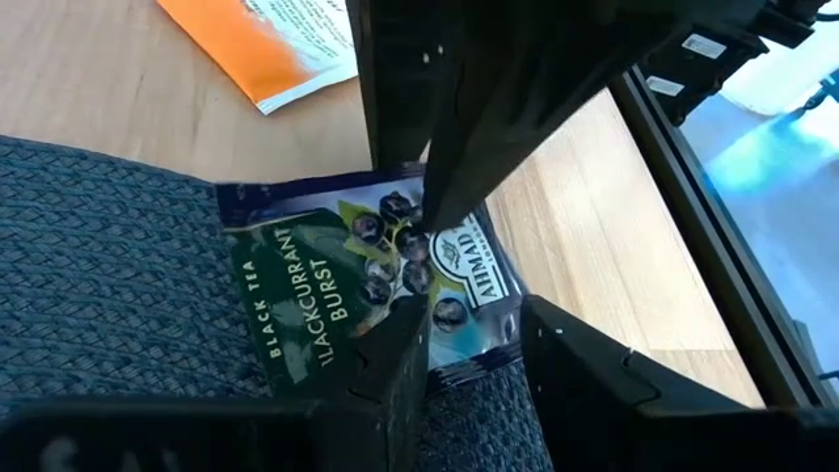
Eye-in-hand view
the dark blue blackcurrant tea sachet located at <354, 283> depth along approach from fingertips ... 1.0cm
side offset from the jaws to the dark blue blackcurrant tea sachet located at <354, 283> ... 2.9cm to the left
